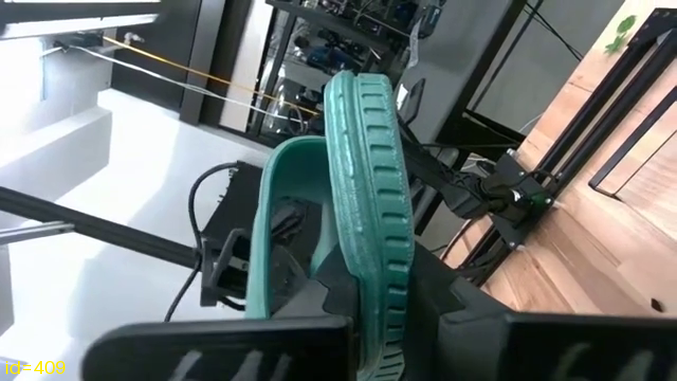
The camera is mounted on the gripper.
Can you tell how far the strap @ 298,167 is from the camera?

0.15 m

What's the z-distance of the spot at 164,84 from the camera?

3.30 m

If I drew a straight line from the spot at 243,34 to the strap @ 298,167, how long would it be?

3.44 m

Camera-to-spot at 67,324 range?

2.31 m

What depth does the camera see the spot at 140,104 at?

3.33 m

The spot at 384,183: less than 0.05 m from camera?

No

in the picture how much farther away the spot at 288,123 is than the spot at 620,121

2.95 m

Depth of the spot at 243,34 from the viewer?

3.14 m

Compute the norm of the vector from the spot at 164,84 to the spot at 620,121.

3.64 m

